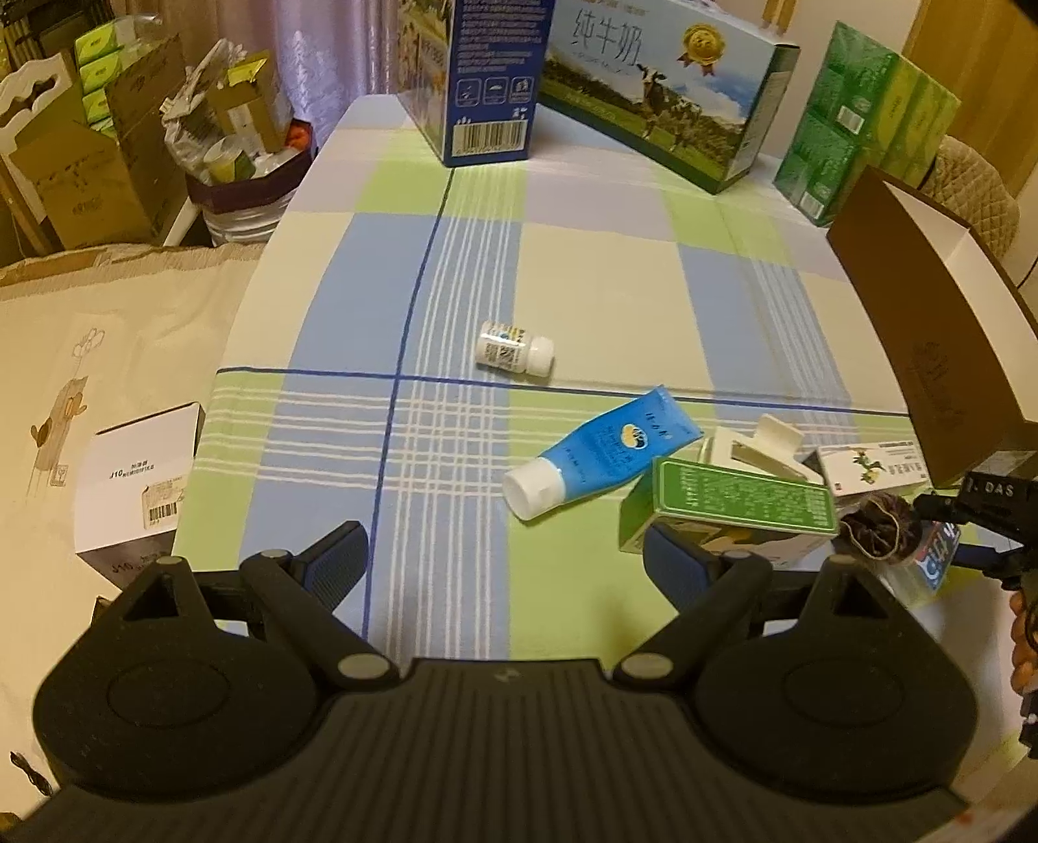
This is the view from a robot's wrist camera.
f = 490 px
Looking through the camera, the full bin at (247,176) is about 0.779 meters away.
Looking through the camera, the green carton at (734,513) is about 0.219 meters away.
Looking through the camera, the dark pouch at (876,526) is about 0.245 meters away.
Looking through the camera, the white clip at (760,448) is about 0.277 meters away.
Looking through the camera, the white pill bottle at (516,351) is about 0.297 meters away.
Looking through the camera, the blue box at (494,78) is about 0.365 meters away.
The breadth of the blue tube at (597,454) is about 0.042 meters.
